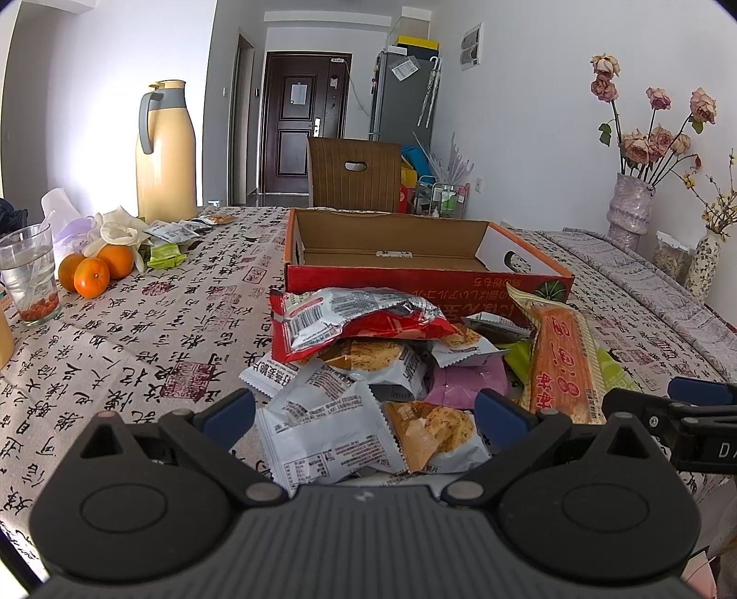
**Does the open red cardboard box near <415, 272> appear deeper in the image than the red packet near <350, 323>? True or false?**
True

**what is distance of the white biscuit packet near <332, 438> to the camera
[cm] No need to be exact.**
18 cm

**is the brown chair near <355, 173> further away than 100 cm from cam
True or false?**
True

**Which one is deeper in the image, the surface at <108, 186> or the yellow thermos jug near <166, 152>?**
The surface at <108, 186>

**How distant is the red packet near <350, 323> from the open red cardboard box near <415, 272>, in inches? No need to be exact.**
4 in

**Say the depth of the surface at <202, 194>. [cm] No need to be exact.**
261 cm

